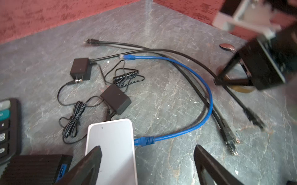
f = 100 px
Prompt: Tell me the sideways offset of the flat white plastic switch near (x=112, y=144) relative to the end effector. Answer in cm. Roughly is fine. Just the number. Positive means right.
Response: -5

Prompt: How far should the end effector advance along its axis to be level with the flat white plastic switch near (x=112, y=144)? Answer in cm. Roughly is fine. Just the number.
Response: 5

